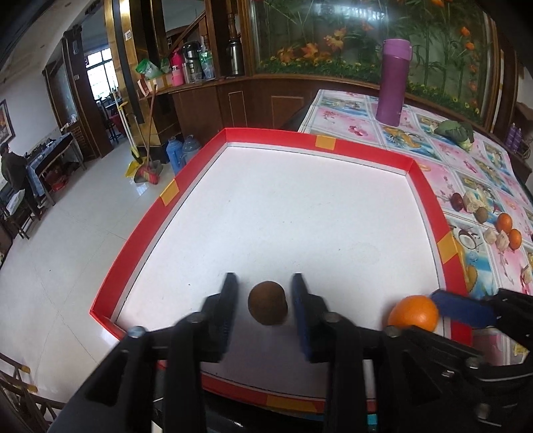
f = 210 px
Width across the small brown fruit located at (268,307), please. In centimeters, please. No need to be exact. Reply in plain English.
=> From the image, the width of the small brown fruit located at (268,307) is estimated at 2 cm.
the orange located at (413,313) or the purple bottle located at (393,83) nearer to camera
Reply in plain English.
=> From the camera's viewpoint, the closer of the orange located at (413,313) and the purple bottle located at (393,83) is the orange.
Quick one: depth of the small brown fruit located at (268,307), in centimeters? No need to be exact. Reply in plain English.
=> The distance from the camera to the small brown fruit located at (268,307) is 11 cm.
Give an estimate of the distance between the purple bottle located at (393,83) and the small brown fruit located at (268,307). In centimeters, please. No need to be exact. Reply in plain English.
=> As the crow flies, the purple bottle located at (393,83) to the small brown fruit located at (268,307) is 50 cm.
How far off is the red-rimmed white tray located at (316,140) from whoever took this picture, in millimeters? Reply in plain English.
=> The estimated depth of the red-rimmed white tray located at (316,140) from the camera is 237 mm.
